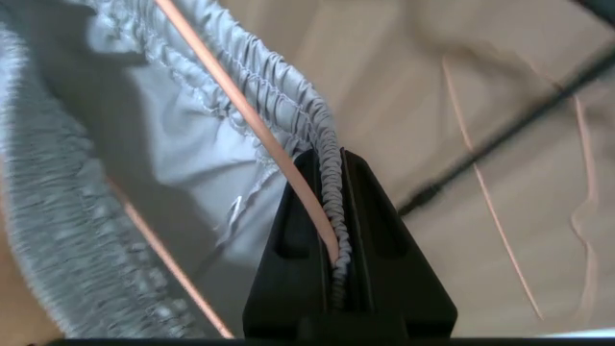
Out of point (500, 34) and point (480, 90), closest to the camera is point (500, 34).
Relative to the camera, point (542, 106) sits at a depth of 515 millimeters.
Point (363, 50) is at a depth of 514 millimeters.
Taking depth into account, point (542, 106) and point (500, 34) are 161 millimeters apart.
The camera sees point (583, 56) at a depth of 447 millimeters.
Seen from the camera, point (597, 116) lies at a depth of 511 millimeters.
